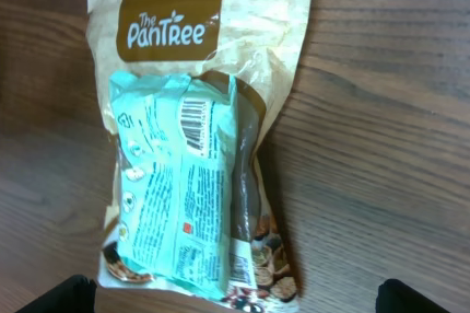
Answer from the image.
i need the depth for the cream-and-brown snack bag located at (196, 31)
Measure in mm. 186 millimetres
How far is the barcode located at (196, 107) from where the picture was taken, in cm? 17.4 centimetres
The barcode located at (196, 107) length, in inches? 1.1 inches
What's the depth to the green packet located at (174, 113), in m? 0.179 metres
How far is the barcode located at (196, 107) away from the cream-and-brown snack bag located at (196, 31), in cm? 4.4 centimetres
